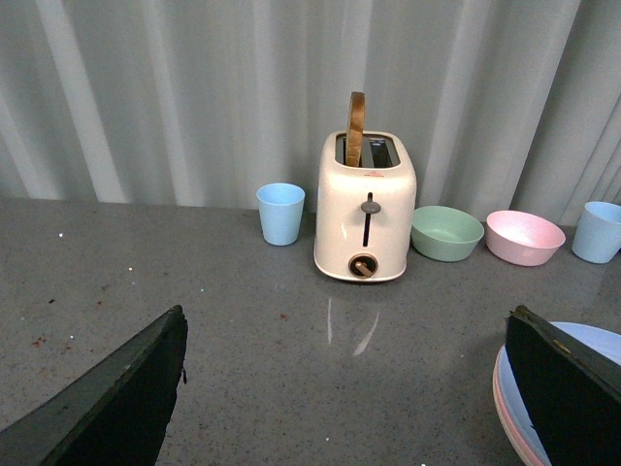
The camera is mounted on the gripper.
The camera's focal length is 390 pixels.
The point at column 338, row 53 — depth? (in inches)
approximately 24.0 in
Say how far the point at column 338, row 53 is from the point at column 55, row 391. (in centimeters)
approximately 58.7 cm
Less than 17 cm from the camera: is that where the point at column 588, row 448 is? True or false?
true
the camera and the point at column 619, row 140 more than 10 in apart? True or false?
true
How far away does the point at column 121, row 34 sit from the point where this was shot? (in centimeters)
approximately 62.3 cm
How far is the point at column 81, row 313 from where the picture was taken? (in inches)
approximately 19.7 in
